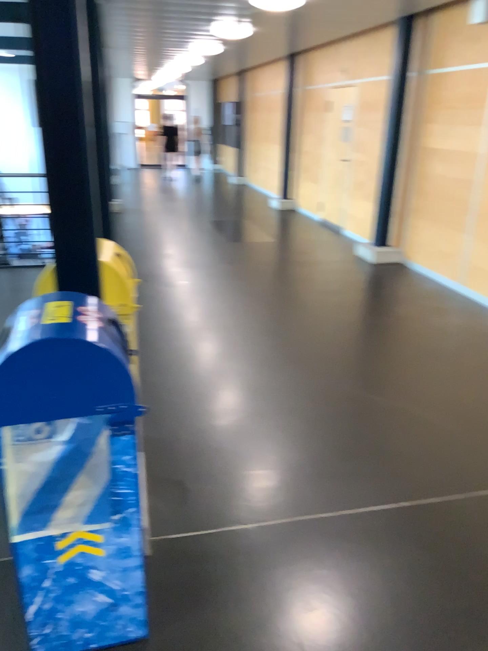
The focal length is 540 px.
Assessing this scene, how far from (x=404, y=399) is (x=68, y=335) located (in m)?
2.44

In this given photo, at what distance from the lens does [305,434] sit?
9.50 feet

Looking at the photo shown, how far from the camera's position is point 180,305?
15.6 ft

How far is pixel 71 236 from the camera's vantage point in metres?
1.84

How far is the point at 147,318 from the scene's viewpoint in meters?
4.42

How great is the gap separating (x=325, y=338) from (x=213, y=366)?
3.23ft

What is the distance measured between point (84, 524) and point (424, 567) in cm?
131

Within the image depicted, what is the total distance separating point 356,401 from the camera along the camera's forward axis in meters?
3.25

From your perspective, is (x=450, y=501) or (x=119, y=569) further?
(x=450, y=501)

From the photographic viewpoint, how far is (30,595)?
5.19 feet

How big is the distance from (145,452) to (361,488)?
104cm

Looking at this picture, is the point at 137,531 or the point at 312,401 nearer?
the point at 137,531

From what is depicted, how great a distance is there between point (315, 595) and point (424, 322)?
9.81 ft

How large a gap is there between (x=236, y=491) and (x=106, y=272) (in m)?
1.19

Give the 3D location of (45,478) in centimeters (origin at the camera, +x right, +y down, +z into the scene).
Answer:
(-53, 43, 144)

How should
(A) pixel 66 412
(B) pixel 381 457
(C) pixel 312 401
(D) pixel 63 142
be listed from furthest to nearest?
(C) pixel 312 401, (B) pixel 381 457, (D) pixel 63 142, (A) pixel 66 412

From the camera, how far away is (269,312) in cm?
463

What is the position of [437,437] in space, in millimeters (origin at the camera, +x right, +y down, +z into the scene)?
(1041, 638, 2881)

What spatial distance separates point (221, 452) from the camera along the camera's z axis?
2.71 m

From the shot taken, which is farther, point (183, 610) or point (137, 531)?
point (183, 610)

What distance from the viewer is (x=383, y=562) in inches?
81.5

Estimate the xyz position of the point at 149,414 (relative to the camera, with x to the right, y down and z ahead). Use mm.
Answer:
(-520, 537, 3002)

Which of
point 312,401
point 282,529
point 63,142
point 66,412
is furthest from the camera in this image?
point 312,401
